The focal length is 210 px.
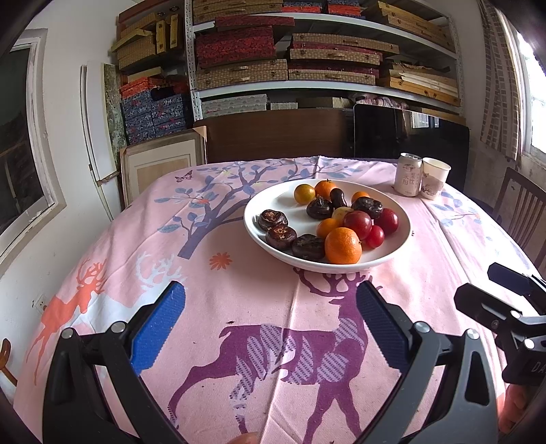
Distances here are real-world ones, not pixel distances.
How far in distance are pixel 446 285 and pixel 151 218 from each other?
0.51m

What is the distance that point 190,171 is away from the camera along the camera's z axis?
23.68 inches

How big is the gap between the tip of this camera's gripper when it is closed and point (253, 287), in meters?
0.11

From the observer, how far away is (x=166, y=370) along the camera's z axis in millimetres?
145

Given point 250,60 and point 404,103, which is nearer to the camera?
point 250,60

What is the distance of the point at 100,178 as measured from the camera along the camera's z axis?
100.6 centimetres

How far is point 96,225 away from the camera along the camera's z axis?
0.99 m

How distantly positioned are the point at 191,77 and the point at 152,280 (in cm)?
122.2

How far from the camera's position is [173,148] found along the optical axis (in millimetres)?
1115

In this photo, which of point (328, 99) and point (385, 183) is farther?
point (328, 99)

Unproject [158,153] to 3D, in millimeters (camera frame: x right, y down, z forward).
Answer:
(-695, -445, 1122)

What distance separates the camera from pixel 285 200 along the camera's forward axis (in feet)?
1.25

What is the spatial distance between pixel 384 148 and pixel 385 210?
1.00 metres

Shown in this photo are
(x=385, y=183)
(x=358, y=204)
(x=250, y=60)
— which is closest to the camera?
(x=358, y=204)

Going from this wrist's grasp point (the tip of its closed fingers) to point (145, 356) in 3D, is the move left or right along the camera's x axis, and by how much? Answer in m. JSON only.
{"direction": "left", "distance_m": 0.050}

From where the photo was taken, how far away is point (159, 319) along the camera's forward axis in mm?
79

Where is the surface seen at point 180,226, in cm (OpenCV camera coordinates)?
(-16.2, 0.2, 35.5)

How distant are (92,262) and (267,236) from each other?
298mm

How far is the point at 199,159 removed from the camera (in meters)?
1.14

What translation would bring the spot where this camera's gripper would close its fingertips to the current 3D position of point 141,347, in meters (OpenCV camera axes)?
(-0.050, 0.013, -0.071)

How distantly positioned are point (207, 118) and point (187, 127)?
183 mm

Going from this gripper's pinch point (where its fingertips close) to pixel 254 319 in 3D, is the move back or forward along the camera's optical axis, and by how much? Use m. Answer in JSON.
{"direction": "forward", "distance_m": 0.069}

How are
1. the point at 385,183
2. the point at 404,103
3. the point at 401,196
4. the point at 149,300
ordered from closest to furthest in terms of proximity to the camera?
1. the point at 149,300
2. the point at 401,196
3. the point at 385,183
4. the point at 404,103

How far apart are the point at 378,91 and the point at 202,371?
1447 mm

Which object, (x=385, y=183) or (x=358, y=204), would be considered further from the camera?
(x=385, y=183)

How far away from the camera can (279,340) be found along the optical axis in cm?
17.7

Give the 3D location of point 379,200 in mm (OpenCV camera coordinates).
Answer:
(200, -44, 344)
